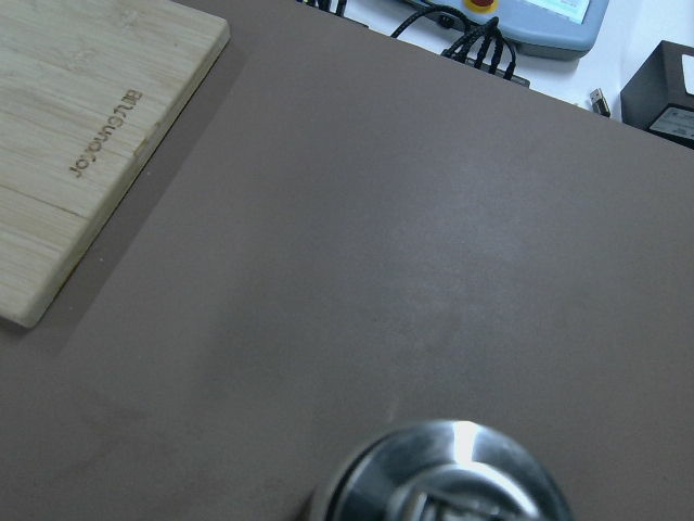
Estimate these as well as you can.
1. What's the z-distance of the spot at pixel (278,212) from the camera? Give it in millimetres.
312 mm
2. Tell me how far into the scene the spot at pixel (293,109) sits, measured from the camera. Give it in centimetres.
35 cm
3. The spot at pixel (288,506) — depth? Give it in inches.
10 in
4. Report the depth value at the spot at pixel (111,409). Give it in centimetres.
26 cm
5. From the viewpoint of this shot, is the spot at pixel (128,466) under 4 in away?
no
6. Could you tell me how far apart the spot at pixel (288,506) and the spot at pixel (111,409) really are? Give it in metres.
0.10 m
